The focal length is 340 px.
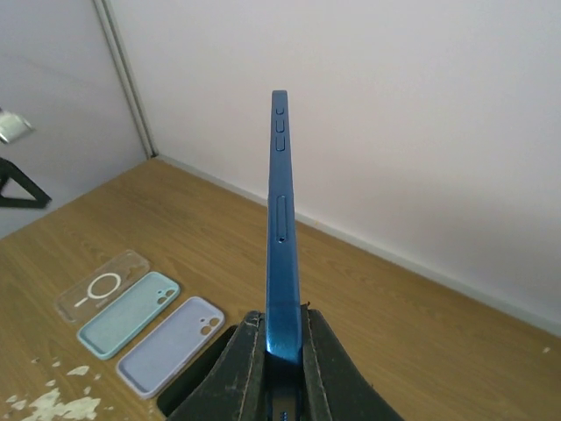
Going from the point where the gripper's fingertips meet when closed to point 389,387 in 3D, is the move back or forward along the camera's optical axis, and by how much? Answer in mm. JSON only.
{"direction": "forward", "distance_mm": 337}

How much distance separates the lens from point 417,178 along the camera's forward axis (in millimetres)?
508

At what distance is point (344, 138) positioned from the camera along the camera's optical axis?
54.9cm

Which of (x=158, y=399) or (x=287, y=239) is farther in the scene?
(x=158, y=399)

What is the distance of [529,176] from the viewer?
41.3 centimetres

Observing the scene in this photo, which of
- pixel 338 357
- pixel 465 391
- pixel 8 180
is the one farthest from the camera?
pixel 8 180

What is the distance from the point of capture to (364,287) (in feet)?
1.822

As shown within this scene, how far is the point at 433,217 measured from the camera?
52.7cm

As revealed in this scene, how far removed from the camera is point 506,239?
0.473 meters

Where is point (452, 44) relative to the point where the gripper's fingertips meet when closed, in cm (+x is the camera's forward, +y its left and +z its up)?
(29.1, -19.4, 22.4)

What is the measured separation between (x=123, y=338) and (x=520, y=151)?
58.9 cm

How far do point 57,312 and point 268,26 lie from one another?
567 mm

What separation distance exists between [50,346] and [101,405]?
0.143 meters

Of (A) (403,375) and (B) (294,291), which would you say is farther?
(A) (403,375)

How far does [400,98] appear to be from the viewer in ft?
1.506

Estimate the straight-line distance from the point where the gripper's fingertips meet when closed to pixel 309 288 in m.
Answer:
0.478

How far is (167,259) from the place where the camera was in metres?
0.633

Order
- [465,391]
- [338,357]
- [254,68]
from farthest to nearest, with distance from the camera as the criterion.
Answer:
[254,68] > [465,391] > [338,357]

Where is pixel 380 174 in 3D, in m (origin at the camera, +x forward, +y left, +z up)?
(0.544, -0.157, 0.058)

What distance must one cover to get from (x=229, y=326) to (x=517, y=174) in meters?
0.437

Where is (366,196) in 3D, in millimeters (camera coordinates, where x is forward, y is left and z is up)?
(587, -145, 25)

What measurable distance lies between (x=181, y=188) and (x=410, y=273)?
53.8 centimetres

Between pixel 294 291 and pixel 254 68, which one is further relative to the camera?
pixel 254 68

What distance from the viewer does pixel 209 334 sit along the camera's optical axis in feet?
1.631

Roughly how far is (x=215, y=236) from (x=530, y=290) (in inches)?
20.78

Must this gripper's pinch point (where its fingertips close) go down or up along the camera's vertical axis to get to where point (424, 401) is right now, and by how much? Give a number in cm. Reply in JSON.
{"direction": "down", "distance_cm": 19.9}

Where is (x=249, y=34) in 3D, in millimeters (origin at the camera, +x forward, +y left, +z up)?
(553, 53, 287)
